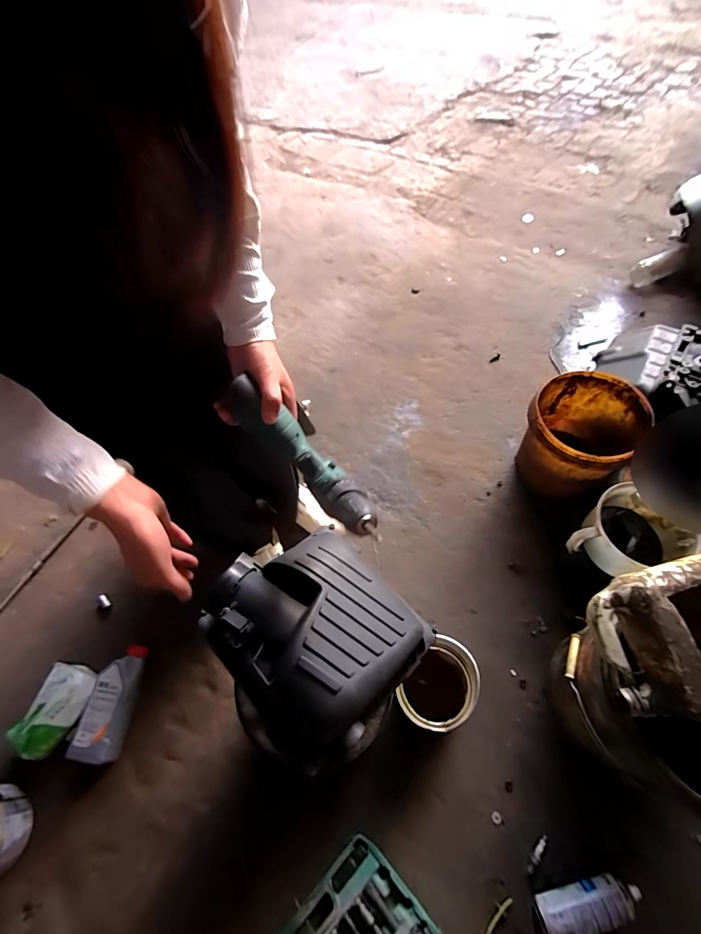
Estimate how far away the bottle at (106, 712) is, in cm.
93.8
